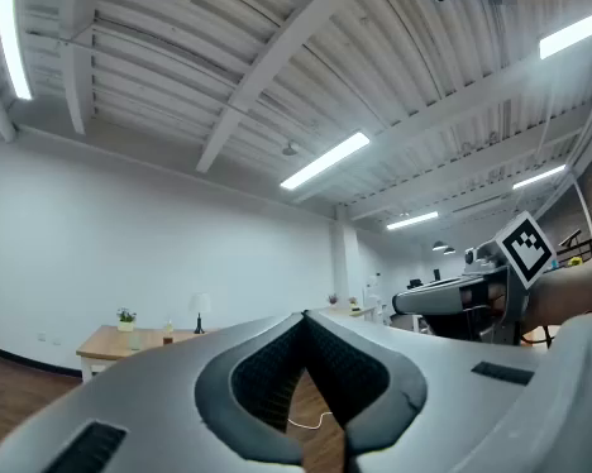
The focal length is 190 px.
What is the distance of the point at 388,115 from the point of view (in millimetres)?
1793

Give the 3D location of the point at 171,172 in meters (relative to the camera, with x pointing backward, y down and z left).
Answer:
(-2.206, -0.800, 1.658)

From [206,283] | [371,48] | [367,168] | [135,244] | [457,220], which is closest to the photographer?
[371,48]

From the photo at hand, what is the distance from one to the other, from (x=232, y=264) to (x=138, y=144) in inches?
78.46

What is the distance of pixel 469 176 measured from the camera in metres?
2.310

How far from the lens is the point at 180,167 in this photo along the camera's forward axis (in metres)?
2.199

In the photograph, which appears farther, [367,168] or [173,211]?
[367,168]

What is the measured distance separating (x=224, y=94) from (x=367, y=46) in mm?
1421

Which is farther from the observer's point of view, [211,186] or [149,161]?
[211,186]

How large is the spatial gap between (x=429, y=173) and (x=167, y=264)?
4.230 meters

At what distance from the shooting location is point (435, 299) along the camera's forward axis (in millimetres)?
156

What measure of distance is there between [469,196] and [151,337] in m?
5.909

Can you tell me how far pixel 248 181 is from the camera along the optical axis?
2.855 metres

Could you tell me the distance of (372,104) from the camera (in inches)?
65.35

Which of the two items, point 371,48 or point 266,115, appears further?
point 266,115

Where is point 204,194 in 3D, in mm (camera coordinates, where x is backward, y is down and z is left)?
(-2491, -566, 1281)

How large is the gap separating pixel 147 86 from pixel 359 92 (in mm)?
2169

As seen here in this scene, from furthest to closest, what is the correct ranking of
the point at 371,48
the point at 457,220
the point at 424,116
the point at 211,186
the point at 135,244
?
the point at 457,220 → the point at 211,186 → the point at 135,244 → the point at 424,116 → the point at 371,48

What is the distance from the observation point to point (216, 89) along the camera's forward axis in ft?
4.878

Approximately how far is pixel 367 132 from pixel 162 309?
3237 millimetres

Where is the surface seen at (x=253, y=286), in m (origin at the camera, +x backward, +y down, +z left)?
(-2.729, 0.724, 0.609)

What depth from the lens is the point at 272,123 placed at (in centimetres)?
196.4

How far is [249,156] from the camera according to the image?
8.320 ft
